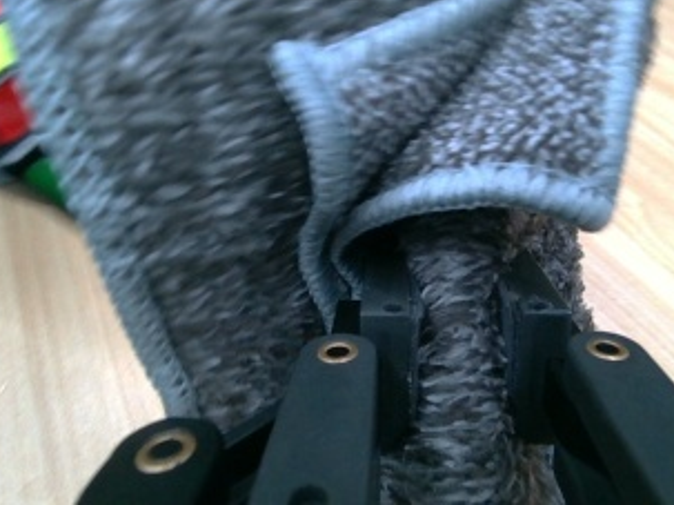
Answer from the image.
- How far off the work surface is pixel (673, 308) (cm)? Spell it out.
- zero centimetres
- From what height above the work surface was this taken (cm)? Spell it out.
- eighteen centimetres
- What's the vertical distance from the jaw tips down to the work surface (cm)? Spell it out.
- eight centimetres
